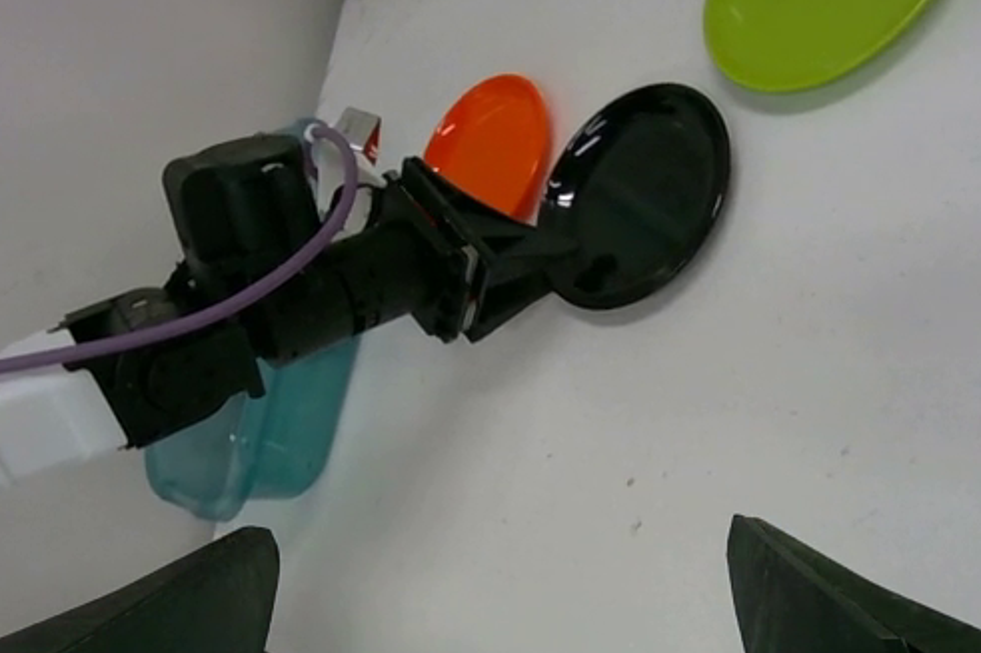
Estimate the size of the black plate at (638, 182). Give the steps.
Physical size ~ 14.7 cm
Opposite edges: (565, 299), (701, 94)
Size in pixels = sqrt((701 - 565)**2 + (299 - 94)**2) = 246 px
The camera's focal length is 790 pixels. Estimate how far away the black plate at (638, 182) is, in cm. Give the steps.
Distance = focal length * physical size / size in pixels = 790 * 14.7 / 246 = 47.2 cm
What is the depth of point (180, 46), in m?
0.817
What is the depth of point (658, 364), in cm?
47.1
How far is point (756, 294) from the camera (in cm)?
43.4
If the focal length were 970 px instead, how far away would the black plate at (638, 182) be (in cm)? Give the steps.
Distance = focal length * physical size / size in pixels = 970 * 14.7 / 246 = 58.0 cm
